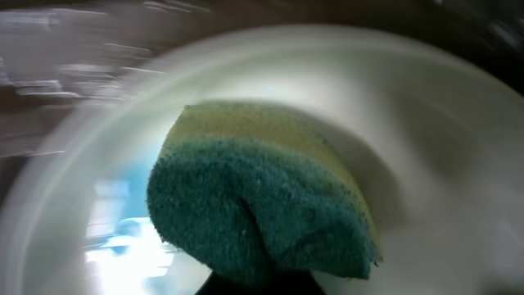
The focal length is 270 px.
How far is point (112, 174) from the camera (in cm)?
8.8
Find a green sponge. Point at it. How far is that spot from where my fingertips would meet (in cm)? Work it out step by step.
Where the fingertips would meet: pixel (260, 242), depth ≈ 9.5 cm
Green sponge: pixel (257, 206), depth ≈ 6.9 cm
Forward = object depth − fingertip depth = 6.9 − 9.5 = -2.6 cm
Right of the fingertips ≈ -0.1 cm
Down from the fingertips ≈ -1.9 cm
Distance = √(forward² + right² + down²) = √((-2.6)² + (-0.1)² + (-1.9)²) = 3.2 cm
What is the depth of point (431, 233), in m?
0.098
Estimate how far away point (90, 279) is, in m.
0.099
